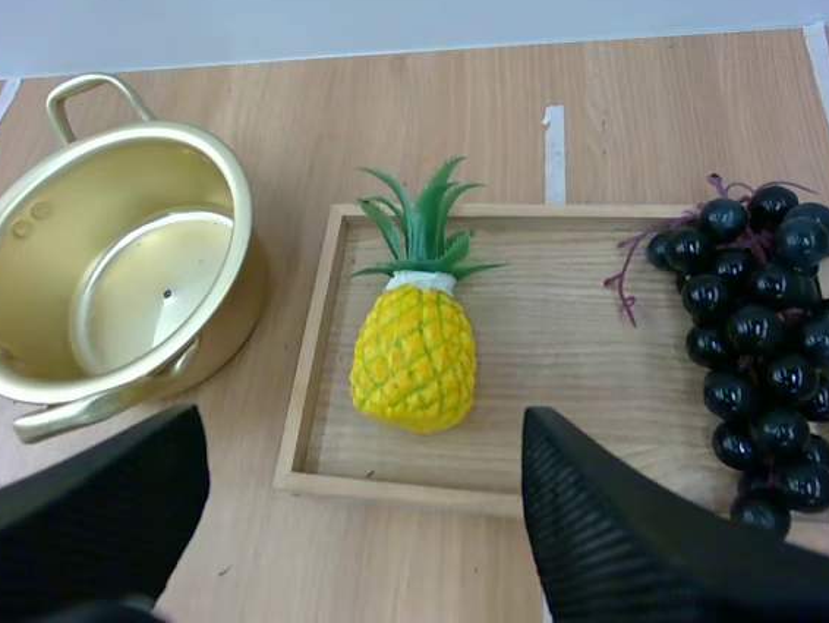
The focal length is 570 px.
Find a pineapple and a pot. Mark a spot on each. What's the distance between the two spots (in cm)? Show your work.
Pineapple: at (415, 348), depth ≈ 24.2 cm
Pot: at (109, 279), depth ≈ 36.4 cm
Gap across the image ≈ 20.3 cm
Depth gap = 36.4 - 24.2 = 12.2 cm
Distance = sqrt(gap across the image^2 + depth gap^2) = sqrt(20.3^2 + 12.2^2) = 23.7 cm
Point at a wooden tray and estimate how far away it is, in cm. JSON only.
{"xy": [558, 345], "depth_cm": 29.2}
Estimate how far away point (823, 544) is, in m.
0.222
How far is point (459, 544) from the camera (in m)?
0.266
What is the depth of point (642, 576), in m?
0.064
